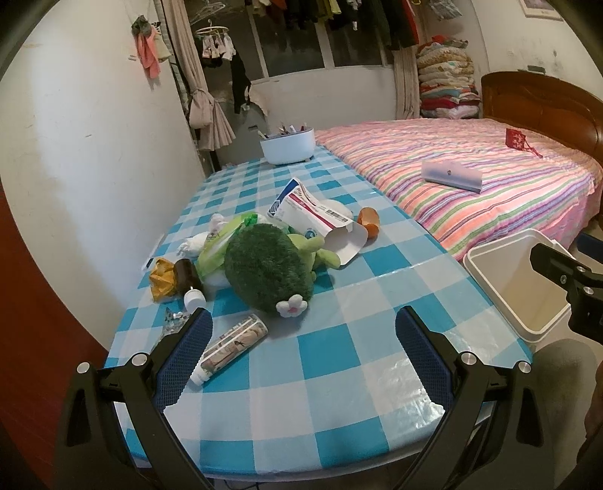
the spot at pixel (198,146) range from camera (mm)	1606
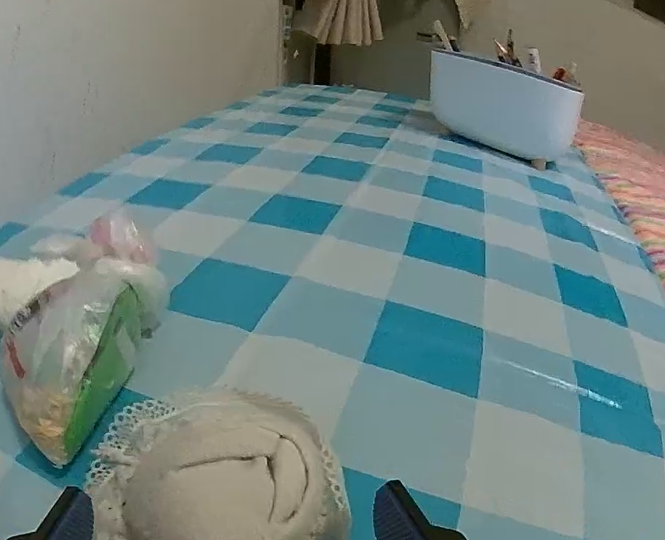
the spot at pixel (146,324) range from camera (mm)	190
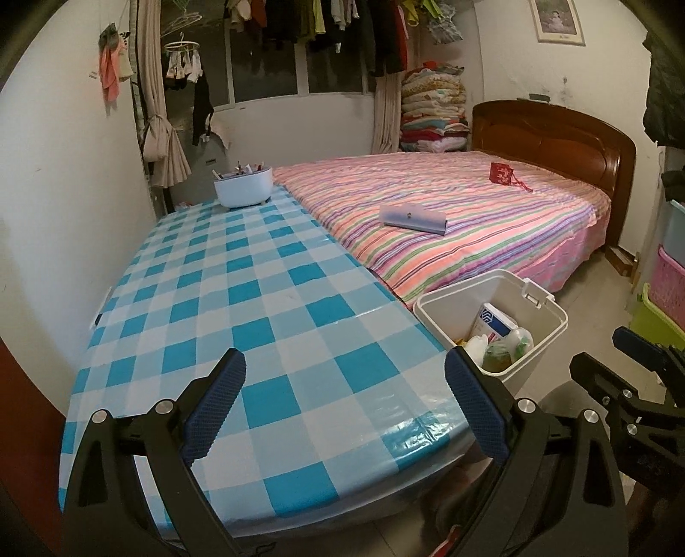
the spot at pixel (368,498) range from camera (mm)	186
